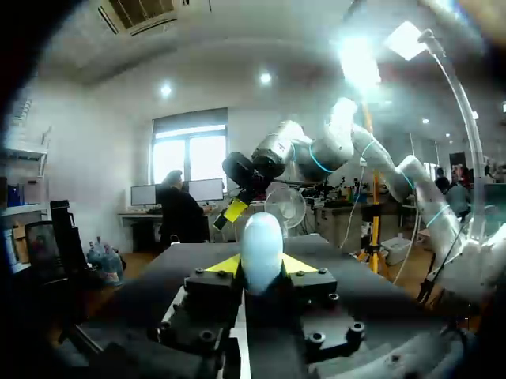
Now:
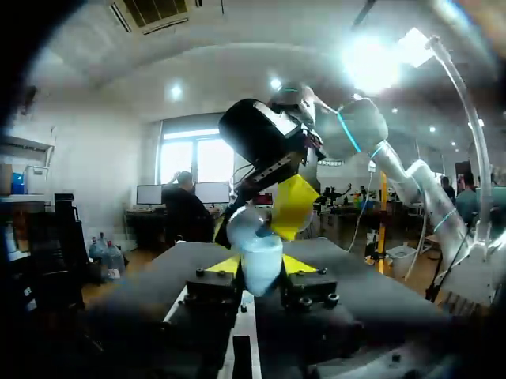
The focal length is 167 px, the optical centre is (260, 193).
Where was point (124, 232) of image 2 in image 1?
[121, 234]
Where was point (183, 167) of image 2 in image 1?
[175, 166]
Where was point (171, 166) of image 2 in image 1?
[164, 166]
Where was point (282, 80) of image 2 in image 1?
[272, 75]
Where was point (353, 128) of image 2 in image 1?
moved
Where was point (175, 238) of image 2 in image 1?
[170, 238]
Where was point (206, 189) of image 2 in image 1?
[200, 186]
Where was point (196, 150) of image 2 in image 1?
[188, 148]
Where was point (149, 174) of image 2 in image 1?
[143, 174]
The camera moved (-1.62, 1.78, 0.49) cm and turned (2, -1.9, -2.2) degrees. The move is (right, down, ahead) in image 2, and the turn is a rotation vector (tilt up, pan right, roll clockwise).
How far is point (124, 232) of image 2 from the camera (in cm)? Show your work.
Match in image 1: (121, 234)
Lens distortion: too large to triangulate
Estimated depth ≈ 202.5 cm
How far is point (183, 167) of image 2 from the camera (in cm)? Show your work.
Match in image 1: (175, 166)
Lens distortion: too large to triangulate
Estimated depth ≈ 287.6 cm
